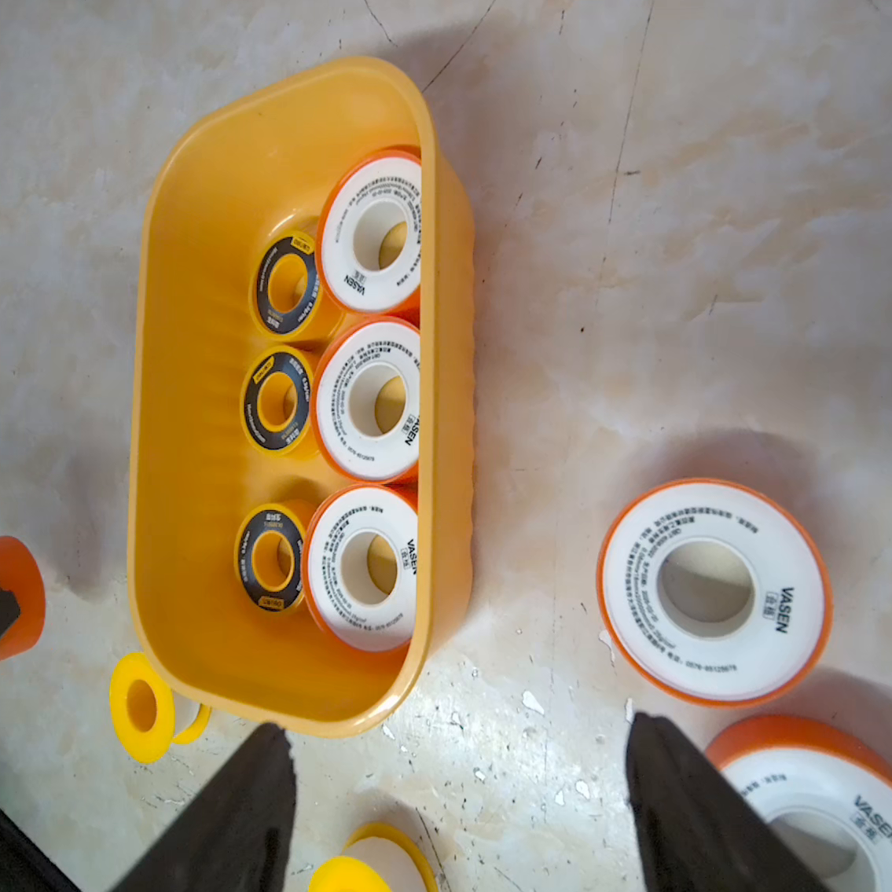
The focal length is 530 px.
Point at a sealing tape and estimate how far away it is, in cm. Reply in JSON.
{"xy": [711, 569], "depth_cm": 20.2}
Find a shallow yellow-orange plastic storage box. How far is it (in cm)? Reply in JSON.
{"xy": [251, 173], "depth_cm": 27.2}
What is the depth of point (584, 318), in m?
0.23
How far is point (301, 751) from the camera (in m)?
0.28
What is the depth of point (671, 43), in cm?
21.9
